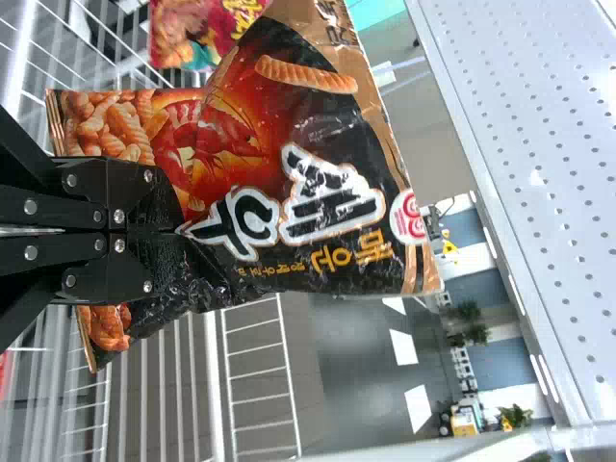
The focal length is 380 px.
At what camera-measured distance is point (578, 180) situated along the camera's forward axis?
1.152 ft

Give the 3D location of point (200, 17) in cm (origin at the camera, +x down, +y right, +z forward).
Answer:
(-29.5, -15.6, 52.5)

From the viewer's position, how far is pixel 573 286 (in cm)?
32.5

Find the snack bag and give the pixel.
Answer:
(289, 164)

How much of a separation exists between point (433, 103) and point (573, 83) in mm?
1247

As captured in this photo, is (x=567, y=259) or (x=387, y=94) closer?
(x=567, y=259)

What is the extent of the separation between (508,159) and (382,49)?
5.205 ft

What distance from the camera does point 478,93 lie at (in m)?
0.418

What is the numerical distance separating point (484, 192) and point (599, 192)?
3.77 inches

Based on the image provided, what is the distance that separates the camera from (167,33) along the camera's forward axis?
1.748 ft

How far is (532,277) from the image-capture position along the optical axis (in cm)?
33.9

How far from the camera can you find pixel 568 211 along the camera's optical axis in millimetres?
346

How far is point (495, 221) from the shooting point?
1.203 feet

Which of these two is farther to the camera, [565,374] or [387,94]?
[387,94]

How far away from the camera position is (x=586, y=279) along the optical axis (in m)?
0.323

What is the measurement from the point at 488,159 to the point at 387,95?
4.426 feet

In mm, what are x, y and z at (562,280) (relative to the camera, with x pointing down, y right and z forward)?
(46, 219, 330)
